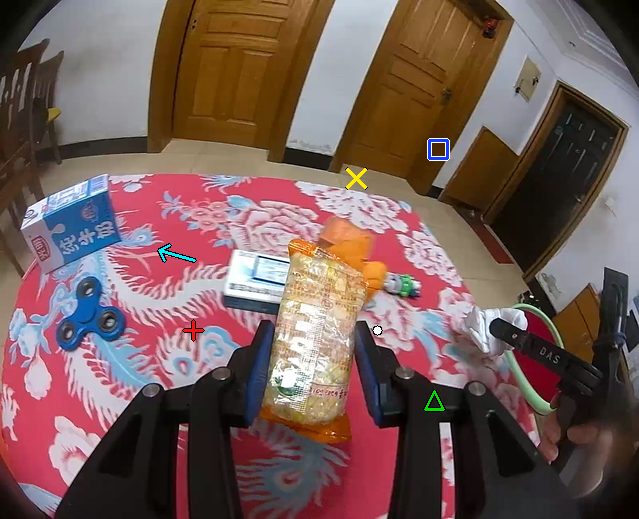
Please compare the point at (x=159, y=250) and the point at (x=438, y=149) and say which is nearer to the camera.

point at (x=159, y=250)

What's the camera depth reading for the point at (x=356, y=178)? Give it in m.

1.797

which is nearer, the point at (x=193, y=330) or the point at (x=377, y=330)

point at (x=193, y=330)

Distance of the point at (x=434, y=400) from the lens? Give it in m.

0.062

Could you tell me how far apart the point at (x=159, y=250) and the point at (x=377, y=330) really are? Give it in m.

0.224

